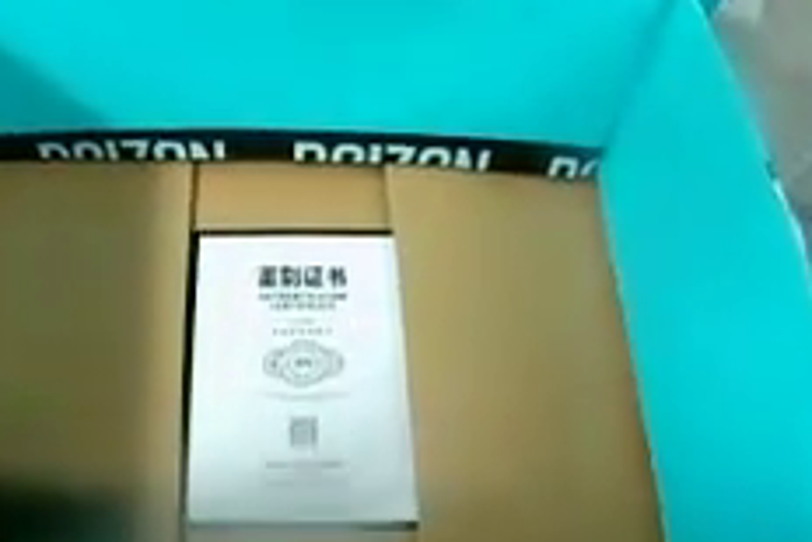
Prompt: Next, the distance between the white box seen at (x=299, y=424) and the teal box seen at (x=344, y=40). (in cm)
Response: 19.8

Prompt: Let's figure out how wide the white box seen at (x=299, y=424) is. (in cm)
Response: 11.1

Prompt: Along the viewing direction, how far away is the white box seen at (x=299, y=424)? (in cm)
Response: 37.4

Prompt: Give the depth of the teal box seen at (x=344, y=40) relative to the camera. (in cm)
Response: 34.6

